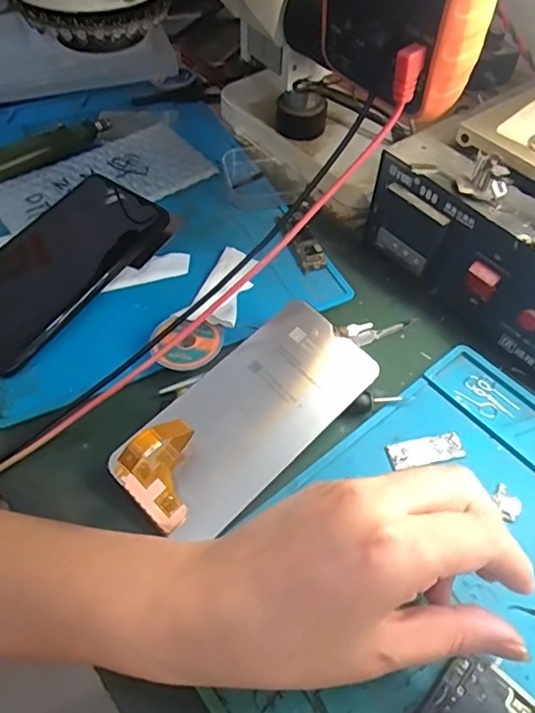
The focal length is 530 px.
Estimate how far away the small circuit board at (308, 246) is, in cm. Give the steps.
Edges: (293, 215), (320, 269)
Physical span ≈ 4.6 cm
Span in the image = √((320 − 293)² + (269 − 215)²) = 60 px
Distance = focal length × physical span ÷ span in the image = 530 × 4.6 ÷ 60 = 40.6 cm
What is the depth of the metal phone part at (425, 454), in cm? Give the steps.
Edges: (387, 458), (462, 444)
Physical span ≈ 4.4 cm
Span in the image = √((462 − 387)² + (458 − 444)²) = 76 px
Distance = focal length × physical span ÷ span in the image = 530 × 4.4 ÷ 76 = 30.7 cm
